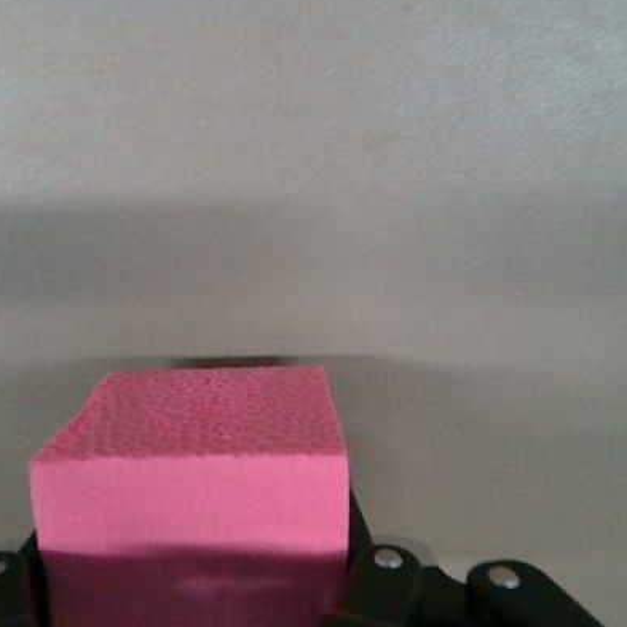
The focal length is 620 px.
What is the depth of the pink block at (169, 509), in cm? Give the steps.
Actual size ≈ 5.7 cm
Edges: (34, 509), (348, 509)
Size in the image = 348 - 34 = 314 px
Depth = focal length × actual size / size in the image = 620 × 5.7 / 314 = 11.3 cm
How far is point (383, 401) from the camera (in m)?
0.193
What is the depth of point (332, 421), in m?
0.128
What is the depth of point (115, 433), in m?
0.121
